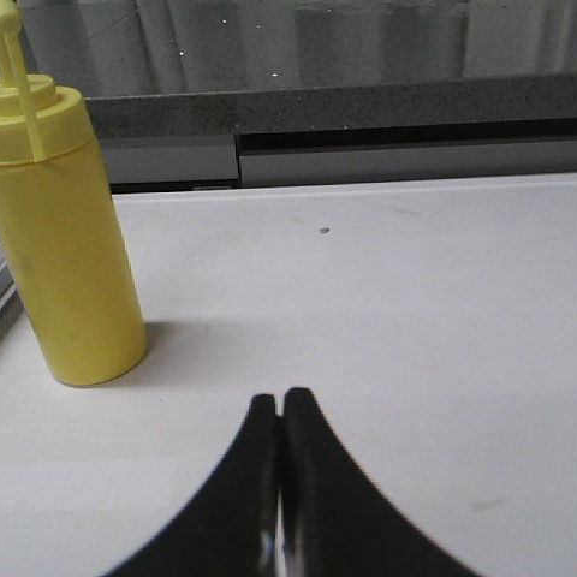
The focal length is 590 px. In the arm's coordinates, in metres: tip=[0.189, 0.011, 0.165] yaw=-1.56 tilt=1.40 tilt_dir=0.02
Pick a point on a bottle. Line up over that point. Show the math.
Bottle: pixel (35, 161)
Going straight down, the gripper lands: below the image
Error right in the image ≈ -0.118 m
Error up in the image ≈ 0.181 m
Image right, in the arm's axes = (cos(yaw), sin(yaw)) = (cos(-1.56), sin(-1.56)) = (0.011, -1.000)
Image up, in the arm's axes = (-sin(yaw), cos(yaw)) = (1.000, 0.011)
Move = error right × image right + error up × image up = -0.118 × (0.011, -1.000) + 0.181 × (1.000, 0.011) = (0.180, 0.120) m
Goal = tip + move = (0.189, 0.011) + (0.180, 0.120) = (0.369, 0.131) m
Length of the move = √(0.180² + 0.120²) = 0.216 m
Lined up already (within 0.02 m)? 0.216 ≥ 0.02, so no
